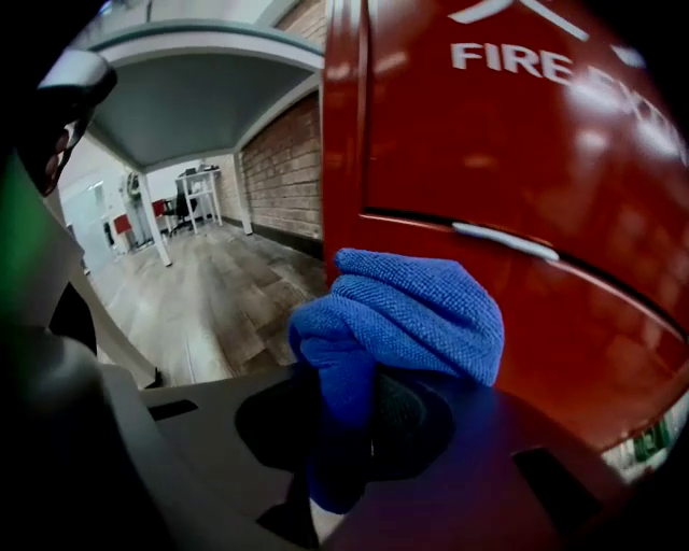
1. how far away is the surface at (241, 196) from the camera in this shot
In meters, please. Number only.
1.139
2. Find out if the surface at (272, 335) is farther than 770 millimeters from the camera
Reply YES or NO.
NO.
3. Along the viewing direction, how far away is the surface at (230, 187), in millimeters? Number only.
1329
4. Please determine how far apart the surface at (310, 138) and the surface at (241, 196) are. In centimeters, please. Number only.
97.5
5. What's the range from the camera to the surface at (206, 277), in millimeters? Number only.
659
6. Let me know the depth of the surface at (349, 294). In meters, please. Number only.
0.093
